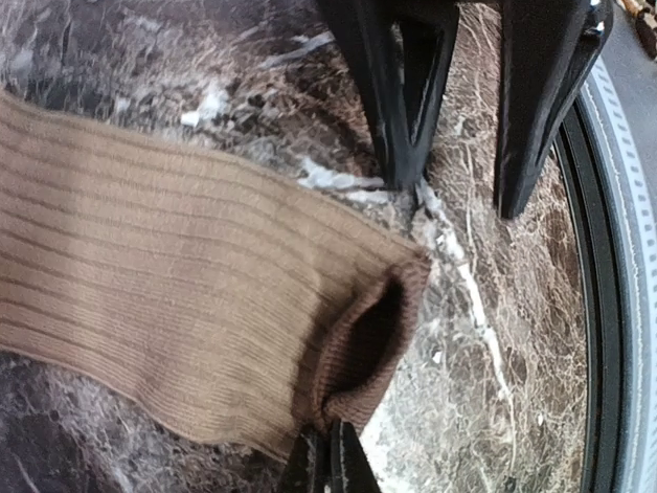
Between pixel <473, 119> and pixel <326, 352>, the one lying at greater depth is pixel <473, 119>.
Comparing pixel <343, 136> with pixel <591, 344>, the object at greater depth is pixel <591, 344>.
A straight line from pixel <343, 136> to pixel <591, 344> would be 0.162 meters long.
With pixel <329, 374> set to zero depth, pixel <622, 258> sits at 0.069 meters.
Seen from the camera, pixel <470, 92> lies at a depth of 0.147 meters.
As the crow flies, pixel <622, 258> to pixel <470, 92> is 0.141 meters.
